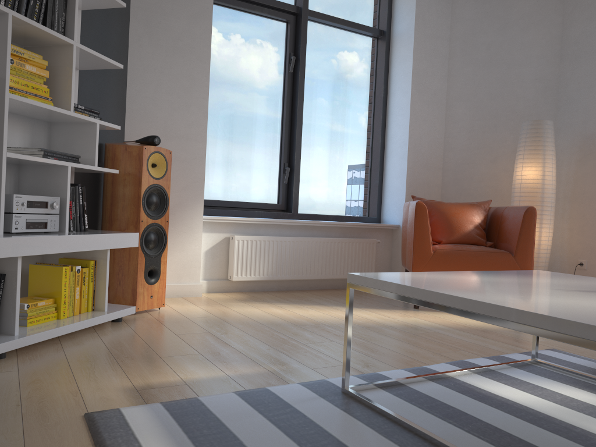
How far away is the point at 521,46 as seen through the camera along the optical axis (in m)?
4.83

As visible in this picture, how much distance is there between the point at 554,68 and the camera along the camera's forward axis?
4.76 meters

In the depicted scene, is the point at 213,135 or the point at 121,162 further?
the point at 213,135

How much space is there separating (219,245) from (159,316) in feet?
3.60

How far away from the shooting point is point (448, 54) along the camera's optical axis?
500cm

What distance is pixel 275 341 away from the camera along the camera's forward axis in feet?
8.54

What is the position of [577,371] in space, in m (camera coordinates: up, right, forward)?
(-0.66, 1.25, 2.30)

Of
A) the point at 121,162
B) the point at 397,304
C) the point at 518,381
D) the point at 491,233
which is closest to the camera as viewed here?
the point at 518,381

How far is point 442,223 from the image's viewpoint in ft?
13.4

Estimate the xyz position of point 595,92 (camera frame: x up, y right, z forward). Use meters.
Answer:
(1.13, 2.56, 4.45)

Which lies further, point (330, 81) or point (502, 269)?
point (330, 81)

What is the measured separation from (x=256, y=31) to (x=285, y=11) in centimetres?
34

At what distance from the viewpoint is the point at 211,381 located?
6.41 ft

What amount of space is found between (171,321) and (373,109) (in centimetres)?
316

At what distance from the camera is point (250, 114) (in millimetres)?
4504

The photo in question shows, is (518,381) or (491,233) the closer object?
(518,381)

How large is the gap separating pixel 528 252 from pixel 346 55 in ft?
8.28

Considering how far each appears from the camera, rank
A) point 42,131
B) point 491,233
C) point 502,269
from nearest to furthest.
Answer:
point 42,131, point 502,269, point 491,233

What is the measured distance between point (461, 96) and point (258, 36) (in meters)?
2.01

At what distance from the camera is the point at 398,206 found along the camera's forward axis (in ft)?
16.0

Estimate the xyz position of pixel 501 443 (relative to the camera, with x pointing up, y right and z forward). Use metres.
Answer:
(-0.64, 0.59, 1.50)

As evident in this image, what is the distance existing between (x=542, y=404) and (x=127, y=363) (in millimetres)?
1602

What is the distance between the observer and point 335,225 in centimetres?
452
